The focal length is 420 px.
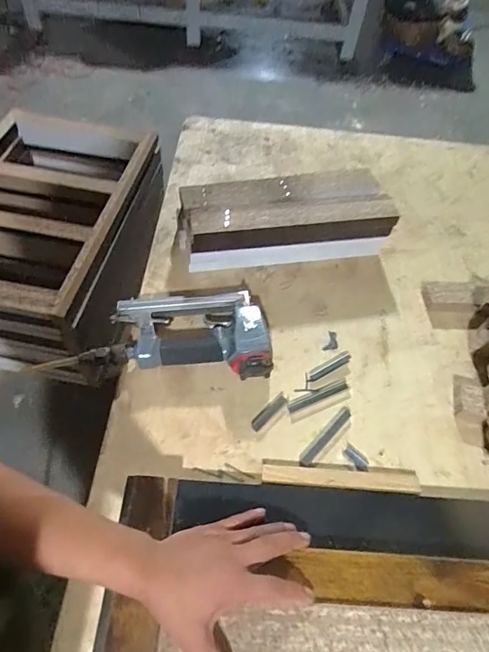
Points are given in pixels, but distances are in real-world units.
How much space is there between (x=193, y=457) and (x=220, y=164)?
57.0 centimetres

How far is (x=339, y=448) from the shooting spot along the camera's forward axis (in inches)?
20.04

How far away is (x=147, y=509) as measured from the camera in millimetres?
429

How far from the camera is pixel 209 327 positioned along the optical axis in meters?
0.574

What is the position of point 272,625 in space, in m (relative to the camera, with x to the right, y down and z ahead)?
(0.025, 0.268, 0.378)

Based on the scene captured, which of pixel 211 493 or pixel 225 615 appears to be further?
pixel 211 493

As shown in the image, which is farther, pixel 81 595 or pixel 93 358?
pixel 93 358

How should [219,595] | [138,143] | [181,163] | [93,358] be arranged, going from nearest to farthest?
[219,595] < [93,358] < [181,163] < [138,143]

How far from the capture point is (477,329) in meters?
0.625

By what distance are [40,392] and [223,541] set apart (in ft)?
3.814

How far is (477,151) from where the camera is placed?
921 millimetres

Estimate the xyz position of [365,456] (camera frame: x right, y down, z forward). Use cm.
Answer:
(14.5, 15.7, 50.6)

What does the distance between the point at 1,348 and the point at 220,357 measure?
0.594m

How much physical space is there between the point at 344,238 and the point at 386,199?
0.089 meters

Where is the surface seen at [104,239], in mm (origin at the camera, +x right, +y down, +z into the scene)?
(-285, -175, 856)

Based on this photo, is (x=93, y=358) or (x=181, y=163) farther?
(x=181, y=163)

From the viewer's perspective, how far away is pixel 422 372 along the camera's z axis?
58.4 cm

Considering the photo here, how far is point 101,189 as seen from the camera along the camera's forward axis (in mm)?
898

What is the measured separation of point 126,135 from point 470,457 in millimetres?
1016

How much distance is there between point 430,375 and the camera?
584 millimetres

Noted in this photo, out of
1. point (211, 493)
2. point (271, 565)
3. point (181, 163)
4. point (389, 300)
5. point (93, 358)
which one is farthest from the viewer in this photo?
point (181, 163)

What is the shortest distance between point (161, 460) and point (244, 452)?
9.8 cm

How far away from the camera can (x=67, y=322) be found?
75.1cm
